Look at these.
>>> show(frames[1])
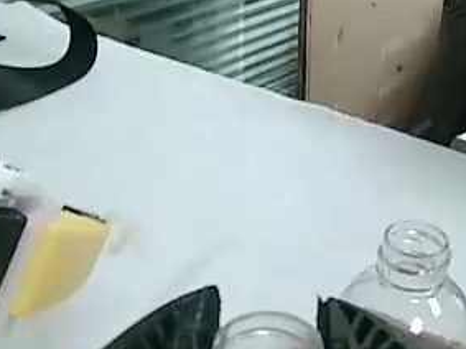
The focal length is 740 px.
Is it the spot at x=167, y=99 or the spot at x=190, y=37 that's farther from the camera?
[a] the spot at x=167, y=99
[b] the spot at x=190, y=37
[b] the spot at x=190, y=37
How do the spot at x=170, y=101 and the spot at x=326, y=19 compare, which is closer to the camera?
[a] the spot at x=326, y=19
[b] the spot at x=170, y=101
[b] the spot at x=170, y=101
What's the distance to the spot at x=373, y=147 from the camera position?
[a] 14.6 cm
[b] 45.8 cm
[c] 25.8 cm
[b] 45.8 cm
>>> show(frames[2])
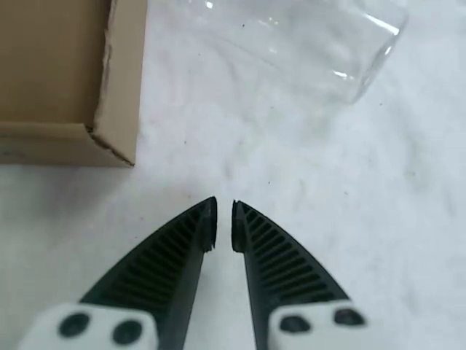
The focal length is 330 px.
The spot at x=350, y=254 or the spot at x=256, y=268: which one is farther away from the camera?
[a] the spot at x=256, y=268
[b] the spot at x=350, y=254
[b] the spot at x=350, y=254
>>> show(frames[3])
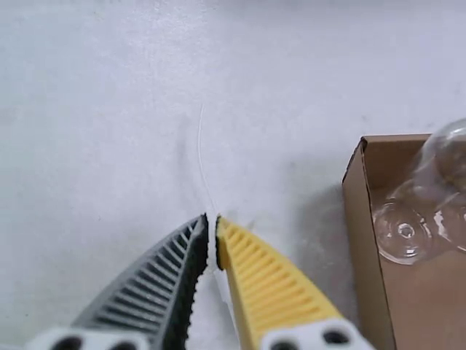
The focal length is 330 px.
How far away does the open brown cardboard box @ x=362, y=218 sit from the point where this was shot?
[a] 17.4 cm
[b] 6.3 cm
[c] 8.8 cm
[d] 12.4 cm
[a] 17.4 cm
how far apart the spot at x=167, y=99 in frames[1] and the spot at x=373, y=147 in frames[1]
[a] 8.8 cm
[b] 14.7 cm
[b] 14.7 cm
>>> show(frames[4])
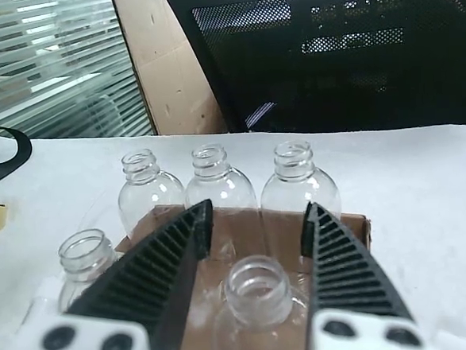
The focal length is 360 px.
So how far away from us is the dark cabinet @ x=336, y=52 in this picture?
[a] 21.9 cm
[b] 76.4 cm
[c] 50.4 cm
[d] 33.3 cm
[c] 50.4 cm
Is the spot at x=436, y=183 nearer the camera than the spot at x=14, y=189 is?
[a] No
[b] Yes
[b] Yes
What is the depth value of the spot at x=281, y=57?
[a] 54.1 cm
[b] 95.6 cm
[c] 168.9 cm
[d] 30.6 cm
[a] 54.1 cm
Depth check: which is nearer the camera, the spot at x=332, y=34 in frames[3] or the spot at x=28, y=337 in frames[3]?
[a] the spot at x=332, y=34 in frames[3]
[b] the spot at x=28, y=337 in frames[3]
[b] the spot at x=28, y=337 in frames[3]
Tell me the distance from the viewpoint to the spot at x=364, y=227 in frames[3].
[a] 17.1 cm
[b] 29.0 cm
[a] 17.1 cm
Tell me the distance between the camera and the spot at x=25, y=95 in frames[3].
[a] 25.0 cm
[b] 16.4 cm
[a] 25.0 cm
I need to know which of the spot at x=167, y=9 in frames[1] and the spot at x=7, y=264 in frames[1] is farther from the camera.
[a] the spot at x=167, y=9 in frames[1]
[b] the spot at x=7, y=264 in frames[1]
[a] the spot at x=167, y=9 in frames[1]
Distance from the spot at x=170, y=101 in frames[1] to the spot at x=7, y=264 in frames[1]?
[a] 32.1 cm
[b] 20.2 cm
[a] 32.1 cm
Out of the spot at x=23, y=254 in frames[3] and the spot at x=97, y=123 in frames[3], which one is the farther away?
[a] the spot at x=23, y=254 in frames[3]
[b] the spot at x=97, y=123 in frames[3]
[b] the spot at x=97, y=123 in frames[3]
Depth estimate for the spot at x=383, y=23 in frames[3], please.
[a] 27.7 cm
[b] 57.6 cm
[a] 27.7 cm
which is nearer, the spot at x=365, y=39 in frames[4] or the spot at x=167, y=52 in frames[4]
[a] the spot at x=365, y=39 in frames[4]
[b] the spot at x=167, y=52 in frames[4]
[a] the spot at x=365, y=39 in frames[4]
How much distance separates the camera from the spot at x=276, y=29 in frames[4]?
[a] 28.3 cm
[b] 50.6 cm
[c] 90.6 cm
[b] 50.6 cm
